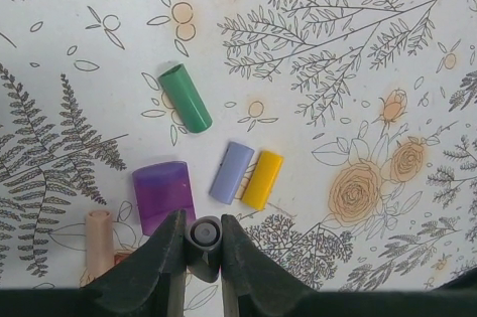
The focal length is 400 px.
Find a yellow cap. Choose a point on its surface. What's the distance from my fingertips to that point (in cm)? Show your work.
Where the fingertips would meet: pixel (203, 222), depth ≈ 14.9 cm
Yellow cap: pixel (267, 170), depth ≈ 20.4 cm
Forward = object depth - fingertip depth = 20.4 - 14.9 = 5.5 cm
Right of the fingertips ≈ 3.3 cm
Down from the fingertips ≈ -2.0 cm
Straight-line distance = sqrt(forward^2 + right^2 + down^2) = sqrt(5.5^2 + 3.3^2 + (-2.0)^2) = 6.7 cm
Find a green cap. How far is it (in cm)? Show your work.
Position in the image: (177, 85)
Opposite edges: (169, 69), (203, 130)
Size in pixels = sqrt((203 - 169)^2 + (130 - 69)^2) = 70 px
True size ≈ 3.2 cm
Depth = focal length * true size / size in pixels = 400 * 3.2 / 70 = 18.3 cm
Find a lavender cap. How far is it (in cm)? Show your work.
Position in the image: (238, 156)
Opposite edges: (220, 201), (242, 145)
Size in pixels = sqrt((242 - 220)^2 + (201 - 145)^2) = 60 px
True size ≈ 3.1 cm
Depth = focal length * true size / size in pixels = 400 * 3.1 / 60 = 20.7 cm
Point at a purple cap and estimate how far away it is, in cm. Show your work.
Position in the image: (161, 185)
Opposite edges: (137, 203), (190, 192)
Size in pixels = sqrt((190 - 137)^2 + (203 - 192)^2) = 54 px
True size ≈ 2.5 cm
Depth = focal length * true size / size in pixels = 400 * 2.5 / 54 = 18.5 cm
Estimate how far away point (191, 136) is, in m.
0.192
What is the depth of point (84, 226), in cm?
18.6
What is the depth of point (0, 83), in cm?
15.7
